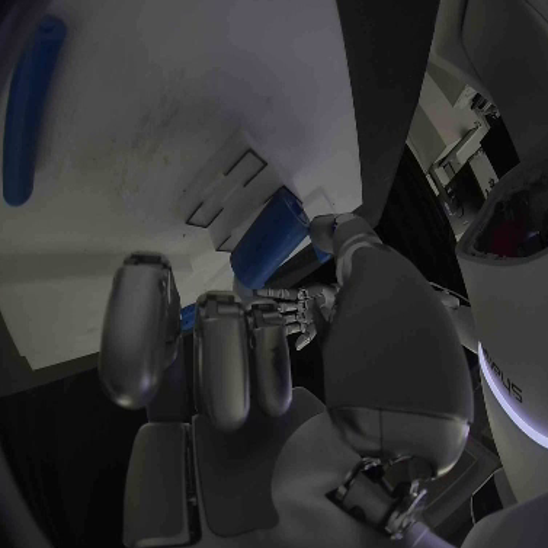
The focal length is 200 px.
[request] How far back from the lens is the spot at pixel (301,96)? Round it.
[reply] 9 cm
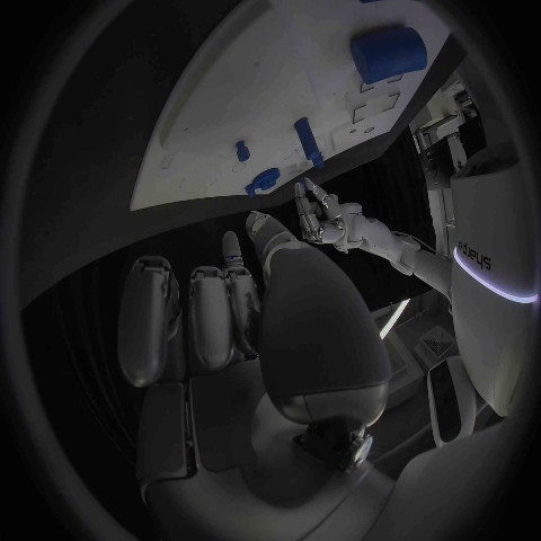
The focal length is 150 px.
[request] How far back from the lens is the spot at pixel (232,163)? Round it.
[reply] 19 cm
